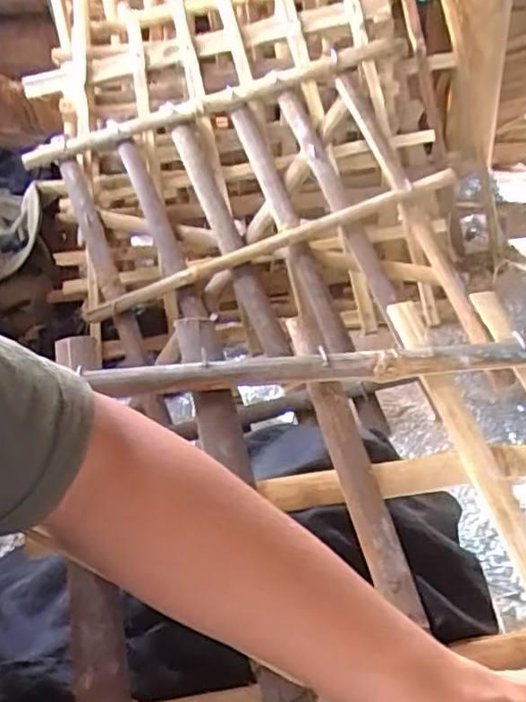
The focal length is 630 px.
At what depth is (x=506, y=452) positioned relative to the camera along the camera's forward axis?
465mm

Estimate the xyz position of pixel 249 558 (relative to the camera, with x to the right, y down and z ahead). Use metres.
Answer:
(-0.007, 0.104, 0.312)

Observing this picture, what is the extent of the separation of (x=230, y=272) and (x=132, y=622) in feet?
1.591

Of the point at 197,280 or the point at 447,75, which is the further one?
the point at 447,75

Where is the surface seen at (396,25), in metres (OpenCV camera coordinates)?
(0.198, -0.483, 0.950)

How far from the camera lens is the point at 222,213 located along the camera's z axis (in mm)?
836

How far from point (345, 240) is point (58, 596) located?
54.6 centimetres

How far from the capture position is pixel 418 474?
17.29 inches

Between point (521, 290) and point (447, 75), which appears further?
point (447, 75)

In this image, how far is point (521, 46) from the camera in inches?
41.79

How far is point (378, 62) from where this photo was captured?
0.895m

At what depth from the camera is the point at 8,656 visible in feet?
1.199

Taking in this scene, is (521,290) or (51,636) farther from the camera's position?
(521,290)

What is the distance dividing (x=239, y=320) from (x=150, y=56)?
1.338 feet

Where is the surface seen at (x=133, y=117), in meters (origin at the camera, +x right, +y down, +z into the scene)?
(-0.183, -0.330, 0.895)

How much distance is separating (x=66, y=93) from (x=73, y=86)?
15 millimetres

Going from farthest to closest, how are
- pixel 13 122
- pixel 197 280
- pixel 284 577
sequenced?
pixel 13 122
pixel 197 280
pixel 284 577

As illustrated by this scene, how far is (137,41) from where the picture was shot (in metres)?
0.901

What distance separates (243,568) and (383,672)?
0.270ft

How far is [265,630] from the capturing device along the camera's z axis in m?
0.309

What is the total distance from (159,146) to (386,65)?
0.336 m

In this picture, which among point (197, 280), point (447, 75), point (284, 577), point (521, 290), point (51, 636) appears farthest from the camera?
point (447, 75)

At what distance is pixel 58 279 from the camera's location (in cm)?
91.4
